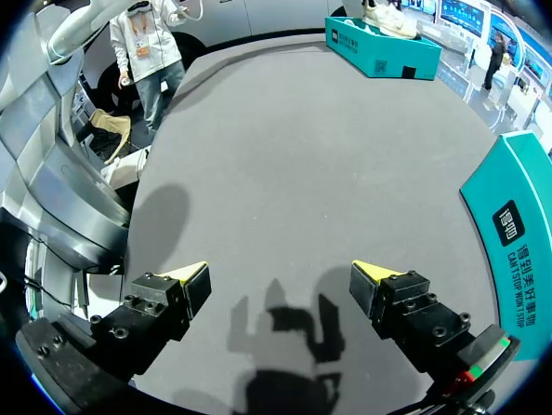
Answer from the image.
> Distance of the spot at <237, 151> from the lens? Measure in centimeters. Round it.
35 centimeters.
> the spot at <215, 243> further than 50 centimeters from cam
No.
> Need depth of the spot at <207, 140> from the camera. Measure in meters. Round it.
0.38 meters.
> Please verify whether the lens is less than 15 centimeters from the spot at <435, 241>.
No.
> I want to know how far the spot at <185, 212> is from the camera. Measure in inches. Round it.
12 inches.
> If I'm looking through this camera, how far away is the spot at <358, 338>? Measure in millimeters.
181 millimeters.
